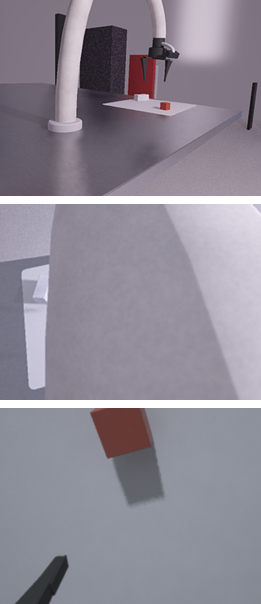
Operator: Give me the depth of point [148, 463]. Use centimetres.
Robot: 23.4 cm
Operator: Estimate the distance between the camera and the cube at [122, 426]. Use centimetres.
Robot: 19.1 cm
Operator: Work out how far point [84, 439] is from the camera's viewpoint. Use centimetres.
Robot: 23.1 cm
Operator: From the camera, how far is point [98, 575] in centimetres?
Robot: 29.3 cm
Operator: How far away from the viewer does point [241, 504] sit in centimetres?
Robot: 24.3 cm
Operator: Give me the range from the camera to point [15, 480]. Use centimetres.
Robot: 25.3 cm
